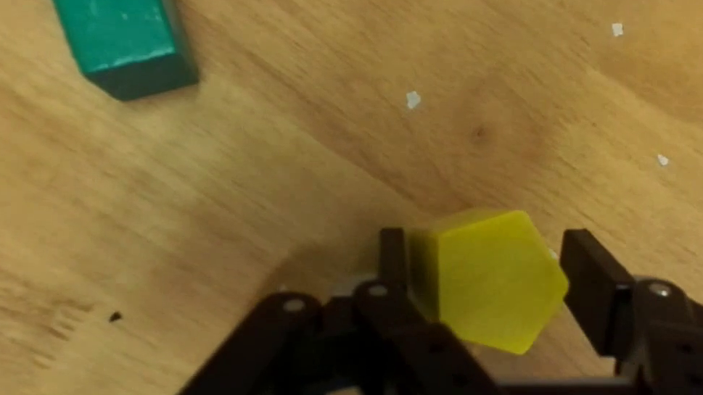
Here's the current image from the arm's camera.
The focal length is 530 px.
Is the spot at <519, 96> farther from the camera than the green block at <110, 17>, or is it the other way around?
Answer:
The spot at <519, 96>
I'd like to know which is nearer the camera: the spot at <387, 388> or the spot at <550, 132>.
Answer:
The spot at <387, 388>
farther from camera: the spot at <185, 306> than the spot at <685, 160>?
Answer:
No
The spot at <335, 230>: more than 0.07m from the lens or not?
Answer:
Yes
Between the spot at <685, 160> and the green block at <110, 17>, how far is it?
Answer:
0.199m
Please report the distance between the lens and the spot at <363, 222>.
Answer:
0.179m
